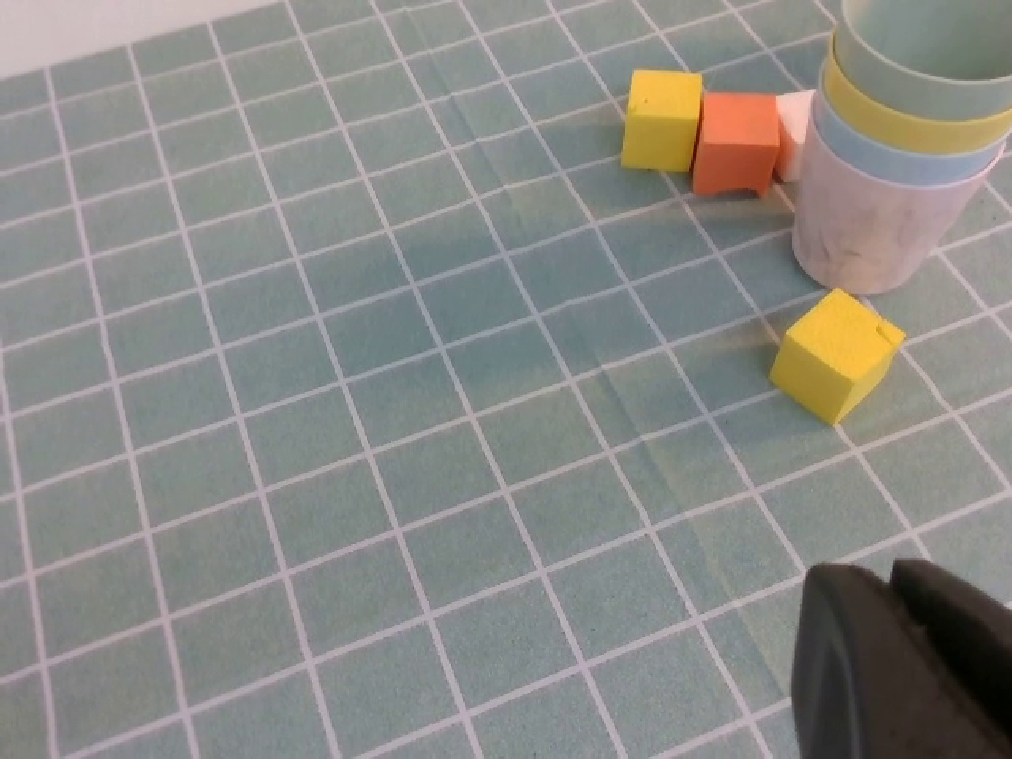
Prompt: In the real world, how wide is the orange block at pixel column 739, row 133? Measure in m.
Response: 0.038

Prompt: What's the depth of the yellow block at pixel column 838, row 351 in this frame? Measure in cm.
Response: 39.8

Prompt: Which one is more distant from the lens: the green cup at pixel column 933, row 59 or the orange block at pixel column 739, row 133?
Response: orange block

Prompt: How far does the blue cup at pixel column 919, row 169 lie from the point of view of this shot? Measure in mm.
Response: 371

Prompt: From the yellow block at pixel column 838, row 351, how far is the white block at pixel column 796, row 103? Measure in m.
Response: 0.150

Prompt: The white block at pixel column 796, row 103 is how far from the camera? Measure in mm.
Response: 478

